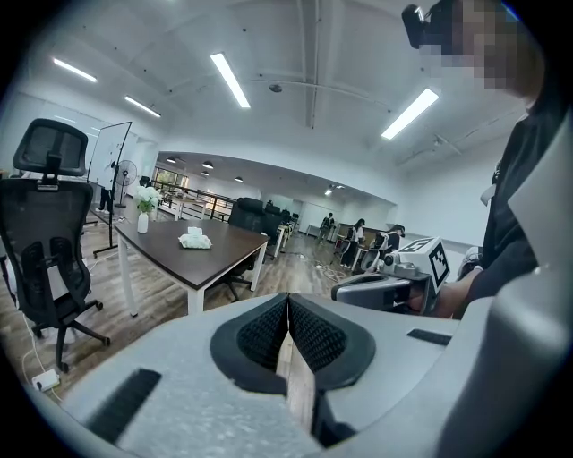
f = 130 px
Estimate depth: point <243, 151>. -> 3.27 m
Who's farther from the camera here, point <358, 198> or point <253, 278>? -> point <358, 198>
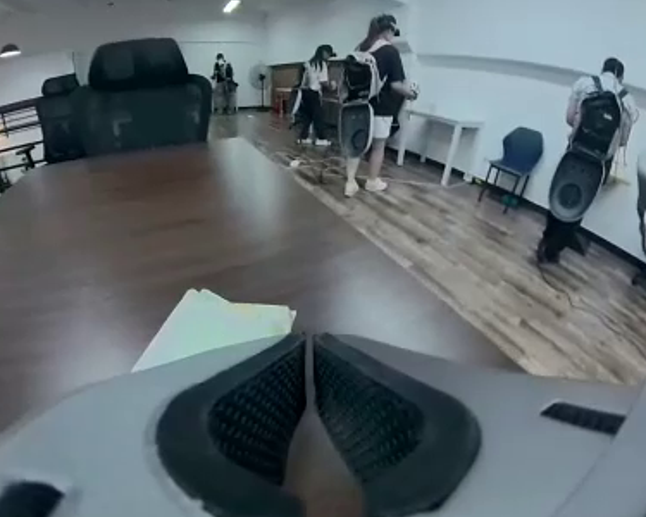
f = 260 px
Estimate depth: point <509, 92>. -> 2.08 m
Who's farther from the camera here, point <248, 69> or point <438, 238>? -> point <248, 69>
